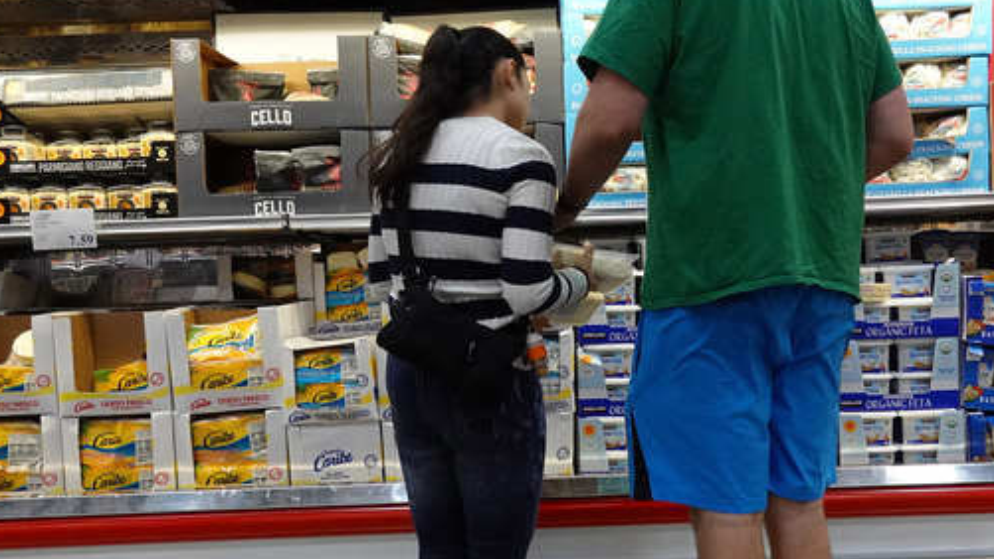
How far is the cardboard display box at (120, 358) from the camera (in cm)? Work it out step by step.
Edges: (55, 364), (169, 364)
Physical size ≈ 30.5 cm
Apparent size = 169 - 55 = 114 px
Focal length ≈ 860 px
Distance = focal length × physical size / apparent size = 860 × 30.5 / 114 = 230.1 cm
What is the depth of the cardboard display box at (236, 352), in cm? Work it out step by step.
Edges: (165, 324), (309, 324)
Physical size ≈ 38.7 cm
Apparent size = 309 - 165 = 144 px
Distance = focal length × physical size / apparent size = 860 × 38.7 / 144 = 231.1 cm
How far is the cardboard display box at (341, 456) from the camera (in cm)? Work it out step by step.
Edges: (288, 451), (382, 451)
Physical size ≈ 25.5 cm
Apparent size = 382 - 288 = 94 px
Distance = focal length × physical size / apparent size = 860 × 25.5 / 94 = 233.3 cm
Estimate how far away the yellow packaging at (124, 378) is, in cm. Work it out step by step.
Edges: (93, 382), (149, 375)
Physical size ≈ 15.1 cm
Apparent size = √((149 - 93)² + (382 - 375)²) = 56 px
Distance = focal length × physical size / apparent size = 860 × 15.1 / 56 = 231.9 cm
